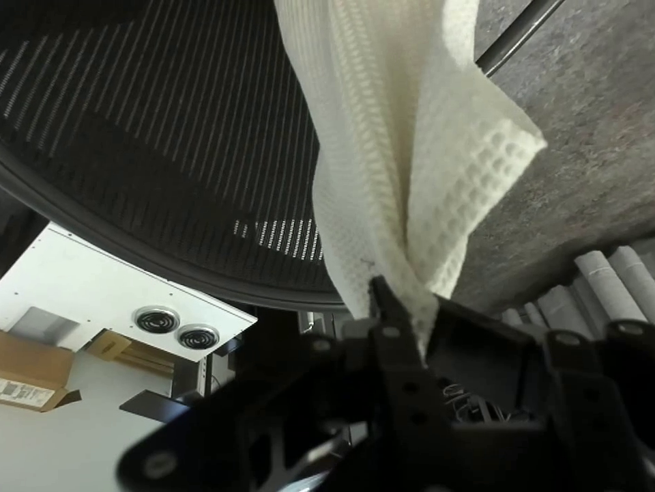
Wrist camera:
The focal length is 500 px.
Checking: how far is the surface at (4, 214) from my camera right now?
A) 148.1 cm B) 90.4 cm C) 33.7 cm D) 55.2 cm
A

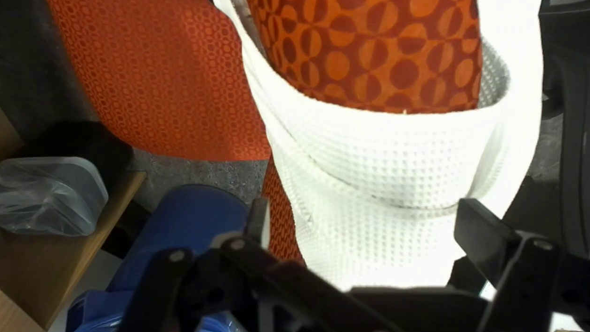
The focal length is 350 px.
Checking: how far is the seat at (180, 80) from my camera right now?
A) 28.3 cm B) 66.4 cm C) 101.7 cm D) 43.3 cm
B

